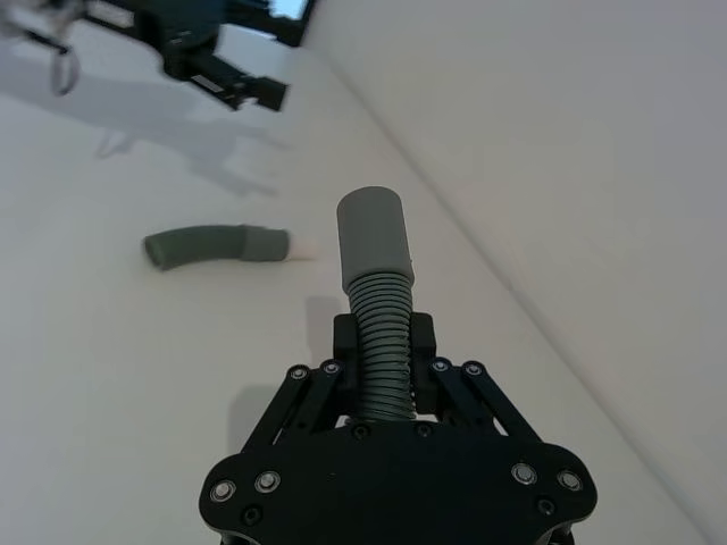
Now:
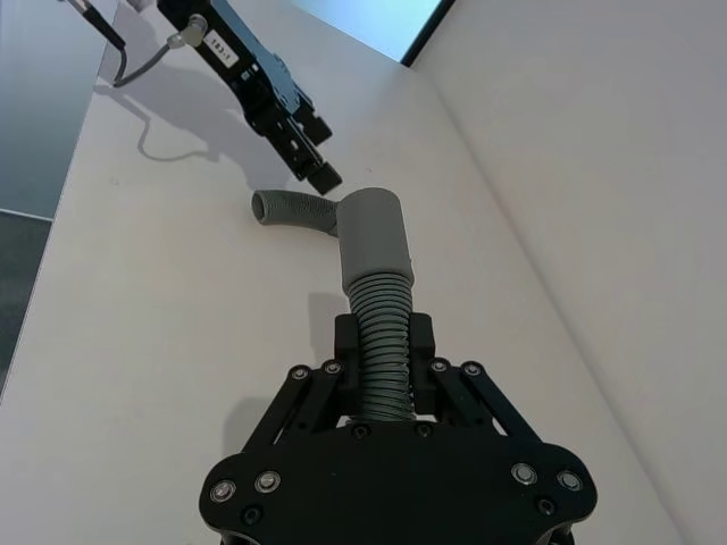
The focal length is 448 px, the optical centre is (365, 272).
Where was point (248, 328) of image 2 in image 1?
[166, 395]
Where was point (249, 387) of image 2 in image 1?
[179, 463]
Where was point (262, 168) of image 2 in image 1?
[152, 204]
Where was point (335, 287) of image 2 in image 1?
[258, 318]
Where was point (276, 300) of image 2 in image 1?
[193, 352]
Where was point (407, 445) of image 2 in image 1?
on the gripper
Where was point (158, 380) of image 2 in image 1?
[68, 491]
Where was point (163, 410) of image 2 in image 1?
[79, 524]
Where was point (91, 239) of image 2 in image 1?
out of view
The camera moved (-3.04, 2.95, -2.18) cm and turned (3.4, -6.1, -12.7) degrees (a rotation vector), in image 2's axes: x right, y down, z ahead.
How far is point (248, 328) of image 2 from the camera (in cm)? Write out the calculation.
Match in image 1: (166, 395)
Lens distortion: small
Corrected for the turn = (166, 395) rotated by (-3.4, 6.1, 12.7) degrees = (194, 377)
Shift in x = 194 − 248 = -54 px
Pixels from centre = 194 − 365 = -171 px
Depth = (focal length × move right − pixels from centre × move ahead) ÷ shift = (448 × (-3.04) − (-171) × (-2.18)) ÷ (-54) = (-1361.92 − 372.78) ÷ (-54) = -1734.7 ÷ (-54) = 32.1 cm
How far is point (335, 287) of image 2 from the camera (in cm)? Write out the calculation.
Match in image 1: (258, 318)
Lens distortion: small
Corrected for the turn = (258, 318) rotated by (-3.4, 6.1, 12.7) degrees = (296, 324)
Shift in x = 296 − 335 = -39 px
Pixels from centre = 296 − 365 = -69 px
Depth = (focal length × move right − pixels from centre × move ahead) ÷ shift = (448 × (-3.04) − (-69) × (-2.18)) ÷ (-39) = (-1361.92 − 150.42) ÷ (-39) = -1512.34 ÷ (-39) = 38.8 cm
